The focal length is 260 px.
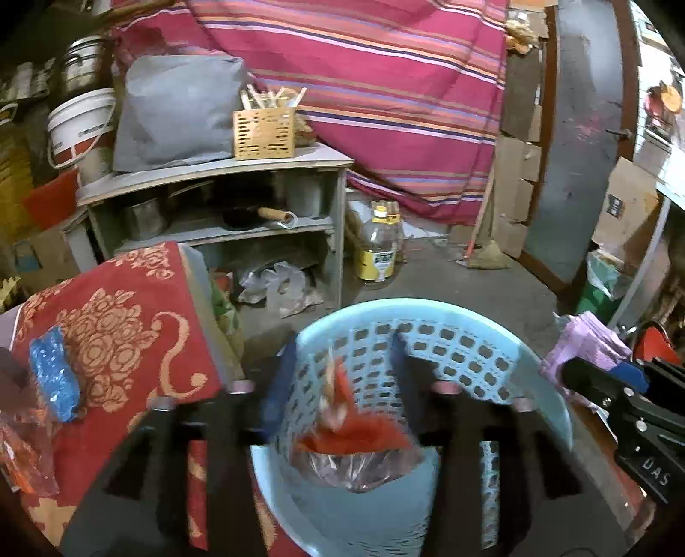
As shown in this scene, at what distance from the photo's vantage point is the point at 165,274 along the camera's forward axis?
288 mm

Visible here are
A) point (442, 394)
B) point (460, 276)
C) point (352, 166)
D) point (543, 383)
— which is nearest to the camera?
point (442, 394)

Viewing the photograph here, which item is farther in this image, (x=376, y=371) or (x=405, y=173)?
(x=405, y=173)

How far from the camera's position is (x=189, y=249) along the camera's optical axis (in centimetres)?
38.5

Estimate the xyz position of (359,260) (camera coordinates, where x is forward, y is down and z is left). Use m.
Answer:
(1.041, -0.050, -0.067)

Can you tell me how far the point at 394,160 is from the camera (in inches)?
40.82

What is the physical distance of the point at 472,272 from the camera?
125.3 cm

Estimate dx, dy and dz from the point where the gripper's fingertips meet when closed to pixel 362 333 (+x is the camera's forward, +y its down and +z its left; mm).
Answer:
(119, 24, -20)

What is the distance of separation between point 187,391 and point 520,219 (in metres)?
1.662

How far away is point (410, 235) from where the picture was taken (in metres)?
1.426

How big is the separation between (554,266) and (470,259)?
0.558m

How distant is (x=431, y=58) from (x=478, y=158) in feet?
1.955

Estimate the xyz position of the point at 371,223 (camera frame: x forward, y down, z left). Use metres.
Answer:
(0.999, -0.191, -0.111)

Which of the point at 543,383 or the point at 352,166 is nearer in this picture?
the point at 543,383

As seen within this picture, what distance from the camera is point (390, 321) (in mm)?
254

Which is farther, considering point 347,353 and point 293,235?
point 293,235

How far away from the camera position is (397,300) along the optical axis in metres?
0.250

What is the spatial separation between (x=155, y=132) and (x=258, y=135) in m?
0.317

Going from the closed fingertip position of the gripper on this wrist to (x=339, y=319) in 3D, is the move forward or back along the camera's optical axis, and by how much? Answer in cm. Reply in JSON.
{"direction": "forward", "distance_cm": 9.6}

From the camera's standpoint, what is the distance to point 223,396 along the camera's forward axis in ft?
0.237

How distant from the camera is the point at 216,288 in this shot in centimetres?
49.8

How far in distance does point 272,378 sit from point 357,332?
0.543 ft

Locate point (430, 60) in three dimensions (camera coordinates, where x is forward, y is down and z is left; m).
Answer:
(0.800, -0.894, -0.373)

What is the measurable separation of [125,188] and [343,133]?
2.521ft

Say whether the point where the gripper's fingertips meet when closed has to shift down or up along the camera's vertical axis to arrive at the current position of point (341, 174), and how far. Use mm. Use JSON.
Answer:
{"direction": "up", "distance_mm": 286}

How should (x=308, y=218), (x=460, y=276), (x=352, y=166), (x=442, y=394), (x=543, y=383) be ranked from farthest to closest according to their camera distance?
(x=460, y=276), (x=352, y=166), (x=308, y=218), (x=543, y=383), (x=442, y=394)

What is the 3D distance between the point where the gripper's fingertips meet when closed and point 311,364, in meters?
0.099
